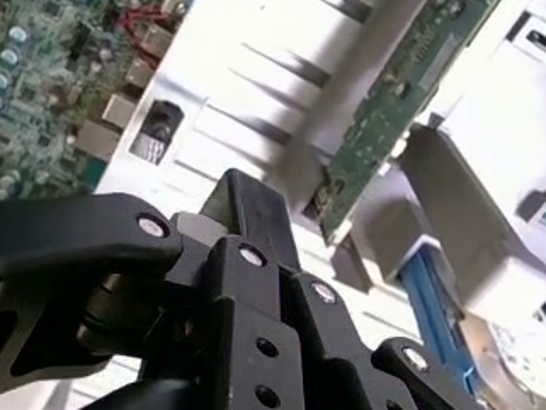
Query: If you measured from the camera, would pixel [46, 363] or pixel [466, 278] be closer?
Result: pixel [46, 363]
Query: If you measured from the camera, would pixel [517, 376] or pixel [186, 108] be closer?
Result: pixel [186, 108]
Query: If you measured from the camera, would pixel [449, 125] or pixel [330, 353] be closer?
Result: pixel [330, 353]
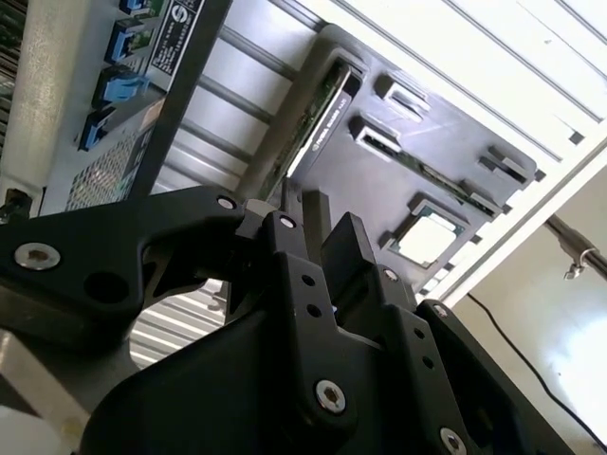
Query: If you measured from the camera, would pixel [521, 176] or pixel [16, 203] be closer?
Result: pixel [16, 203]
Query: If you measured from the camera, would pixel [50, 105] or pixel [433, 219] be closer?
Result: pixel [50, 105]
Query: If you measured from the camera, would pixel [213, 320] or pixel [238, 85] be closer?
Result: pixel [238, 85]
